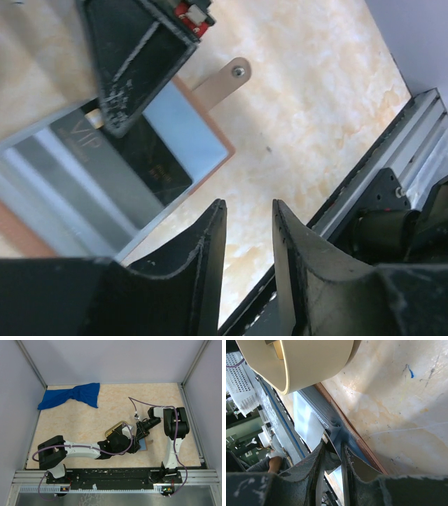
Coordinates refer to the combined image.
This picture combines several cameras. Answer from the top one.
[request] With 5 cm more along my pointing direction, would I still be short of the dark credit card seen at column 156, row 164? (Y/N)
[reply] Y.
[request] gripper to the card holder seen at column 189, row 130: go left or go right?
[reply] left
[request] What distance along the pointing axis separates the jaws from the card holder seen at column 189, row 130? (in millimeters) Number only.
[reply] 95
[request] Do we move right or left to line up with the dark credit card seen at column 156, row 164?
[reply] left
